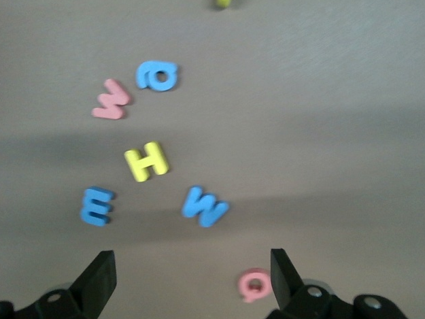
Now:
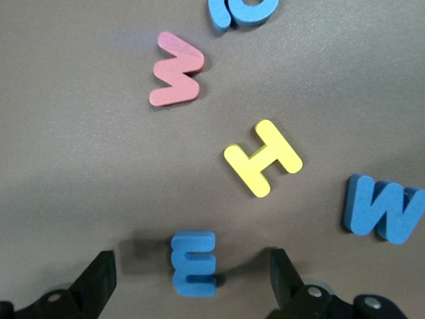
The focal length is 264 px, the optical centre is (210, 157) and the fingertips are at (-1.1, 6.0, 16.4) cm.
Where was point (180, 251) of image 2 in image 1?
[88, 197]
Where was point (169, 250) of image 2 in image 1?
[82, 195]
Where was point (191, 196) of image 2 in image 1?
[102, 170]
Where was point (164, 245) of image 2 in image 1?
[80, 191]
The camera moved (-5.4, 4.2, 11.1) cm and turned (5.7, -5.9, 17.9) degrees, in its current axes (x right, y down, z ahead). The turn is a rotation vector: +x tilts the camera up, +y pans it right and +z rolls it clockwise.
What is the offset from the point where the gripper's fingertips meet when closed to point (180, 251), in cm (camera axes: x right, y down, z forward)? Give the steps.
In image 1: (88, 197)
Lens distortion: small
Corrected for the turn = (88, 197) rotated by (-5.7, 5.9, -17.9) degrees = (138, 253)
Disparity in x = 138 − 180 = -42 px
Pixels from centre = 138 − 210 = -72 px
Depth = (focal length × move right − pixels from centre × move ahead) ÷ disparity = (264 × (-5.4) − (-72) × 11.1) ÷ (-42) = (-1425.6 − (-799.2)) ÷ (-42) = -626.4 ÷ (-42) = 14.9 cm
Right of the camera = (x − centre x) × depth ÷ focal length = (180 − 210) × 14.9 ÷ 264 = -1.7 cm
Down from the camera = (y − centre y) × depth ÷ focal length = (251 − 157) × 14.9 ÷ 264 = 5.3 cm
From the fingertips = (right, down, depth) − fingertips = (-1.7, 5.3, 14.9) − (-1.1, 6.0, 16.4) = (-0.6, -0.7, -1.5) cm
Between the fingers? yes
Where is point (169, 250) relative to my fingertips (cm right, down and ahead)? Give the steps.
In image 1: (82, 195)
Lens distortion: small
Corrected for the turn = (82, 195) rotated by (-5.7, 5.9, -17.9) degrees = (132, 253)
Disparity in x = 132 − 169 = -37 px
Pixels from centre = 132 − 210 = -78 px
Depth = (focal length × move right − pixels from centre × move ahead) ÷ disparity = (264 × (-5.4) − (-78) × 11.1) ÷ (-37) = (-1425.6 − (-865.8)) ÷ (-37) = -559.8 ÷ (-37) = 15.1 cm
Right of the camera = (x − centre x) × depth ÷ focal length = (169 − 210) × 15.1 ÷ 264 = -2.3 cm
Down from the camera = (y − centre y) × depth ÷ focal length = (250 − 157) × 15.1 ÷ 264 = 5.3 cm
From the fingertips = (right, down, depth) − fingertips = (-2.3, 5.3, 15.1) − (-1.1, 6.0, 16.4) = (-1.2, -0.7, -1.3) cm
Between the fingers? yes
